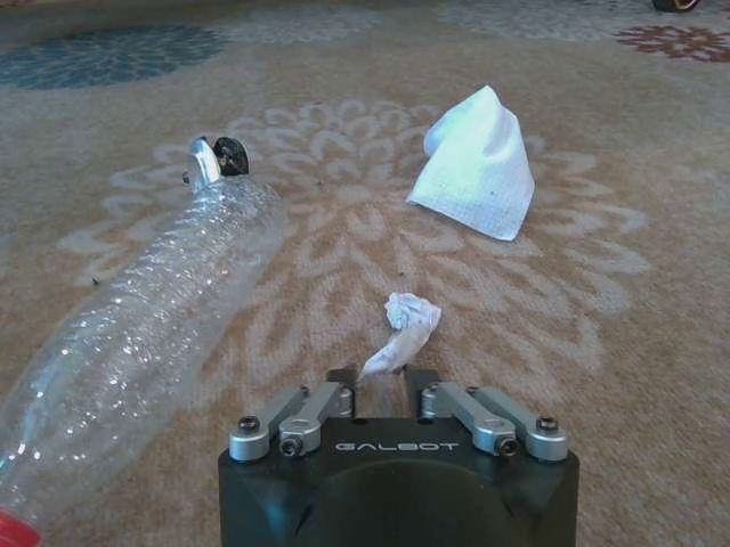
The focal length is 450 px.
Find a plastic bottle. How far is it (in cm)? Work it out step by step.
Position in the image: (138, 320)
Edge pixels: (80, 306), (190, 387)
Apparent size = √((190 − 80)² + (387 − 306)²) = 137 px
Real size ≈ 6.7 cm
Distance = focal length × real size ÷ apparent size = 450 × 6.7 ÷ 137 = 22.0 cm
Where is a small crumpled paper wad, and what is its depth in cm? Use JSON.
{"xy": [406, 325], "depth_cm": 25.8}
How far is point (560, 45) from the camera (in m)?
0.707
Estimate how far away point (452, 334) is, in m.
0.262
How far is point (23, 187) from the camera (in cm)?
40.8
